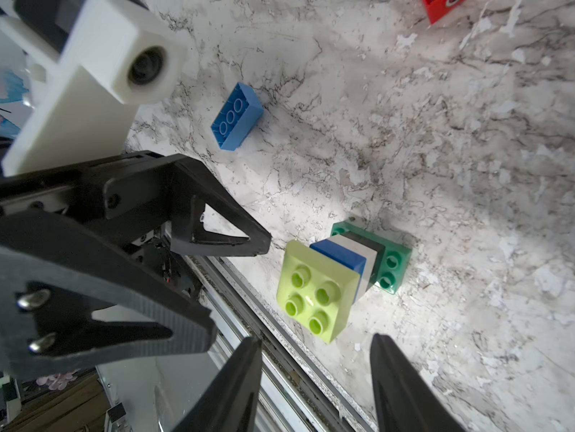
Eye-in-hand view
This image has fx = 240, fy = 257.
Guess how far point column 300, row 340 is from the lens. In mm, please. approx. 264 mm
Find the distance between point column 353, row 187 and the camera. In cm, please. approx. 21 cm
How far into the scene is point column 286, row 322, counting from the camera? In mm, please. approx. 276 mm
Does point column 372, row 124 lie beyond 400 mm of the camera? no
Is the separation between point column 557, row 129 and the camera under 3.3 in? no
